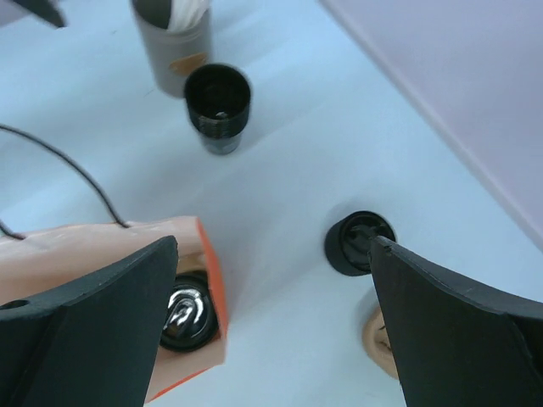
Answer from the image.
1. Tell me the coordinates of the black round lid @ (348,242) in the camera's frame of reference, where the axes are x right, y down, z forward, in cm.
10.5, 5.2, 47.9
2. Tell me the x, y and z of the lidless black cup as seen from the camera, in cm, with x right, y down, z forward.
-8.4, -16.9, 48.1
